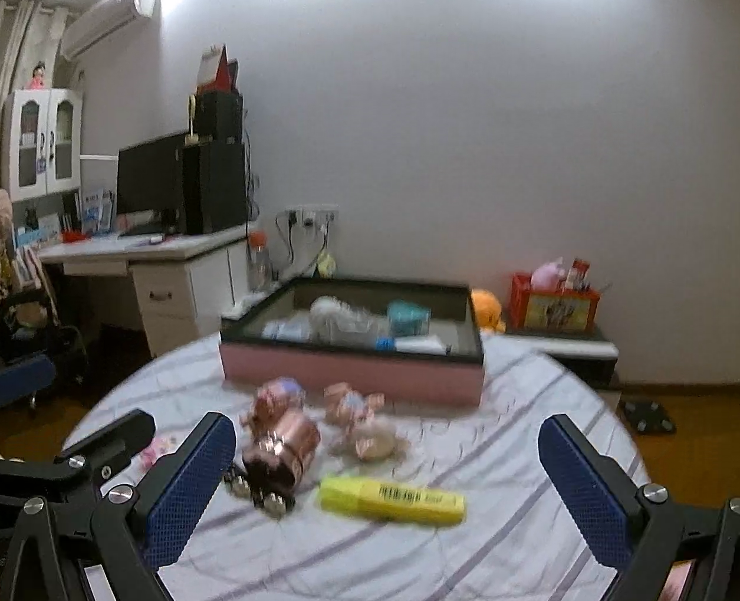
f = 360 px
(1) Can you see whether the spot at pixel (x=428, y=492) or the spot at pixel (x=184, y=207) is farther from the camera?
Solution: spot at pixel (x=184, y=207)
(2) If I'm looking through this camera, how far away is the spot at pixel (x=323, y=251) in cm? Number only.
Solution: 151.5
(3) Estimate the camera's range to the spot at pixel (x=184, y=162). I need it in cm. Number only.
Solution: 119.5
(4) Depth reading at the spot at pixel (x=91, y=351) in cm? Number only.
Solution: 185.9
